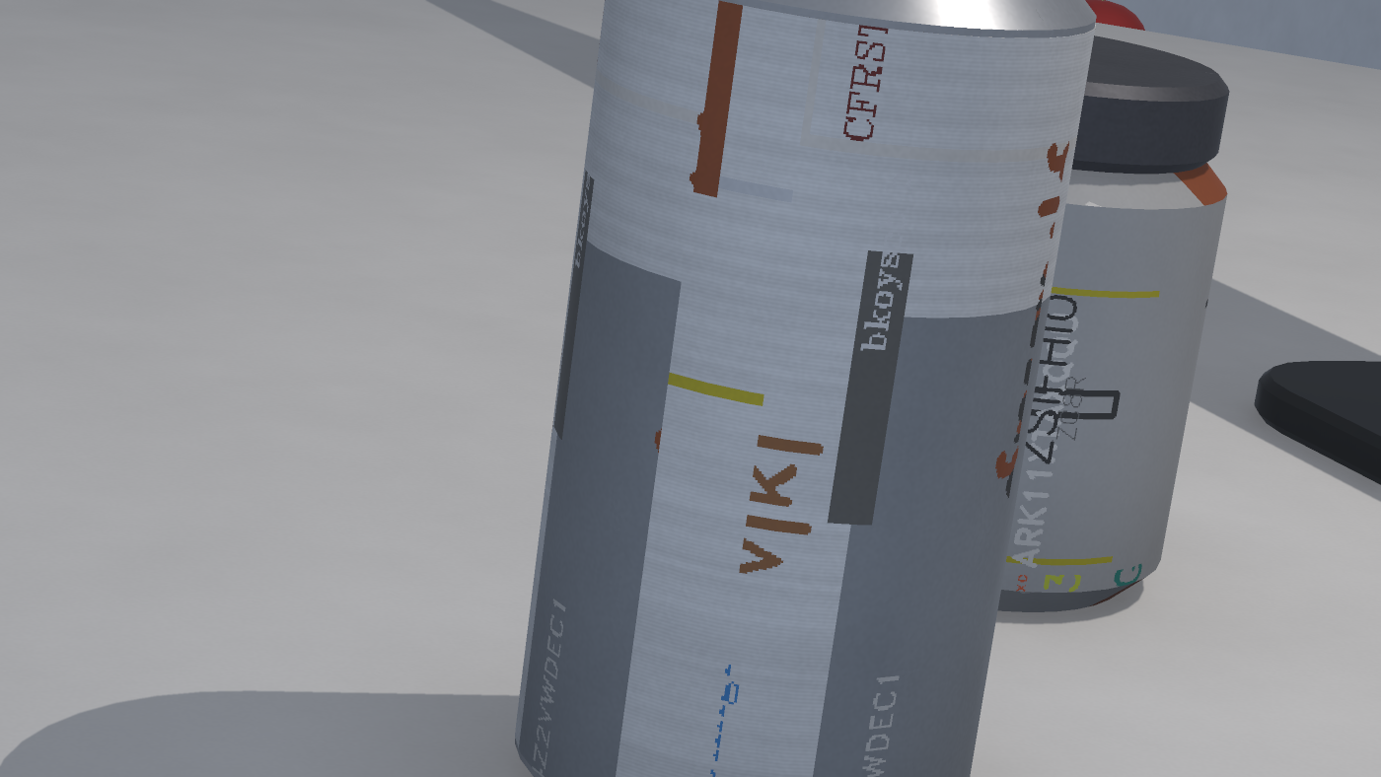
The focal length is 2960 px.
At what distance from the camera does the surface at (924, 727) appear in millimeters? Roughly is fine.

approx. 402 mm

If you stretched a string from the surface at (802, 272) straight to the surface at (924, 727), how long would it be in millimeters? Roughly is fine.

approx. 68 mm

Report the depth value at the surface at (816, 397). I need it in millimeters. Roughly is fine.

approx. 380 mm

